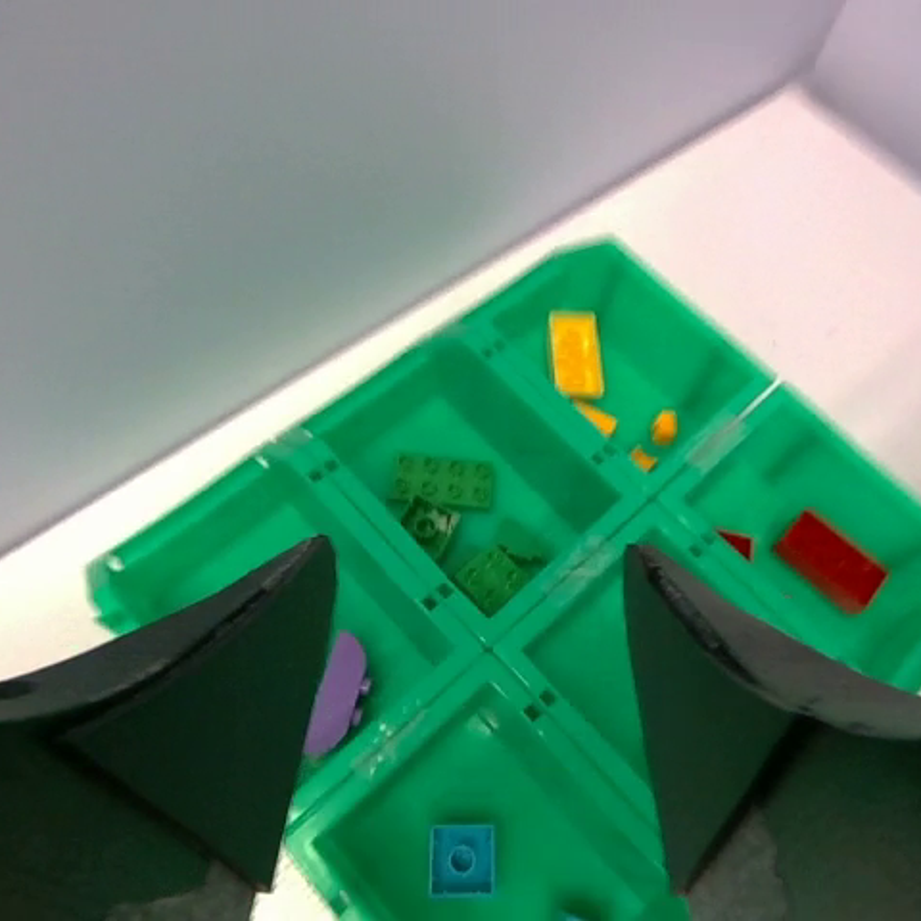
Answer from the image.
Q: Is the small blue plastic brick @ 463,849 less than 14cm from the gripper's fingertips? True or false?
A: False
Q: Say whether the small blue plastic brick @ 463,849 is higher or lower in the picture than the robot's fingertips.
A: Lower
